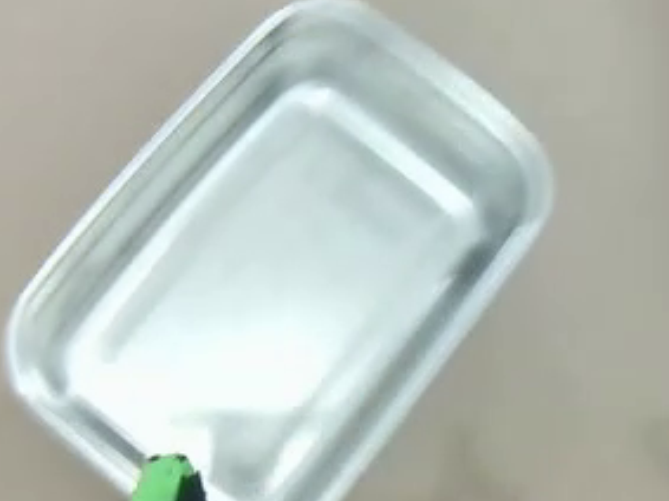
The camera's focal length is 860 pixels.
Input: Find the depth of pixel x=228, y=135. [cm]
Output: 36.3 centimetres
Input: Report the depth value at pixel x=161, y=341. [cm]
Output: 34.1 centimetres
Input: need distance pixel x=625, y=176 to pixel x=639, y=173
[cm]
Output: 0.8 centimetres
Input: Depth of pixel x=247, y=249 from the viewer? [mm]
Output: 353 millimetres
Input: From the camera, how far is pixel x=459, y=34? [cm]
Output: 38.5 centimetres
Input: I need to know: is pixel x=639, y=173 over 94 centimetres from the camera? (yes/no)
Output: no
